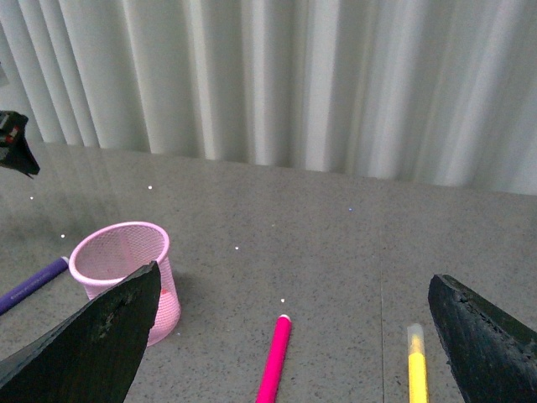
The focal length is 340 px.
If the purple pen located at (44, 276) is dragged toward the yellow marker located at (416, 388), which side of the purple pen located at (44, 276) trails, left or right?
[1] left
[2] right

[1]

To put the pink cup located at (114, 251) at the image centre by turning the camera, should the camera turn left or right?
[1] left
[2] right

[1]

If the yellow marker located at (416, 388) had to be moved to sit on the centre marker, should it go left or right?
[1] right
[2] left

[2]

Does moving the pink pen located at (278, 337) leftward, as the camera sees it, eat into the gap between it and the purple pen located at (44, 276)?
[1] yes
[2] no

[1]

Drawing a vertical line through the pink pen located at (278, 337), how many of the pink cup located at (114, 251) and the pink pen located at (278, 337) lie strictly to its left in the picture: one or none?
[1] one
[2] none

[1]

